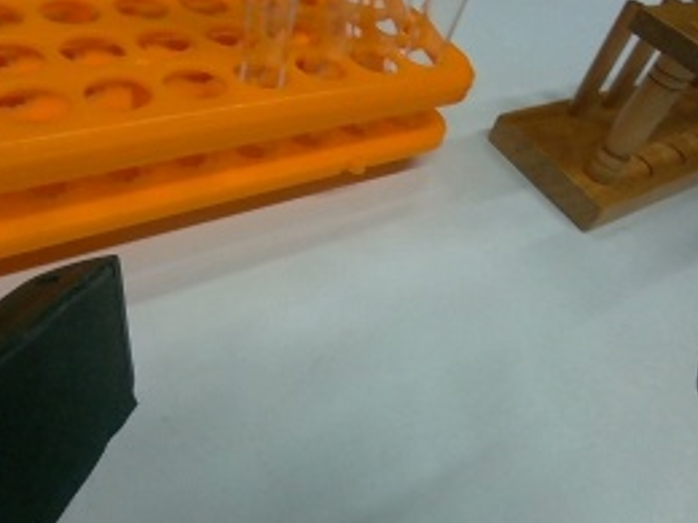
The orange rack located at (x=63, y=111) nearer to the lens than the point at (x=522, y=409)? yes
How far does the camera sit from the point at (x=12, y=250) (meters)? 0.163
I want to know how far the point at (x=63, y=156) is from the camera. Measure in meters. 0.151
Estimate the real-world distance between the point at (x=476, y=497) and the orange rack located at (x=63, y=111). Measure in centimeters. 15.5
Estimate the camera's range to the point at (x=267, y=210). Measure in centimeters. 21.7
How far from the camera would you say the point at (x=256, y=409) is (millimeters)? 165
